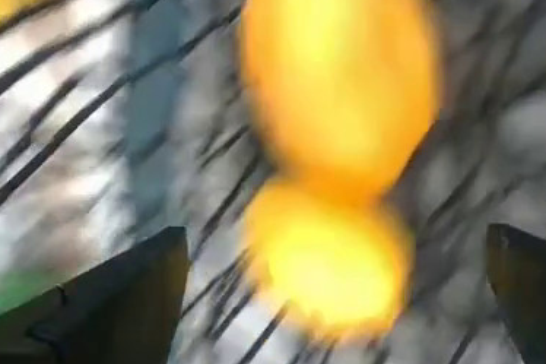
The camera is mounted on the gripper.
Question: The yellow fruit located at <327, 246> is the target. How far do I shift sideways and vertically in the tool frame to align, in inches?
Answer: 0.1 to the right, 1.0 down

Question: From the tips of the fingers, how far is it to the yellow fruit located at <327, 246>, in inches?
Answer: 2.2

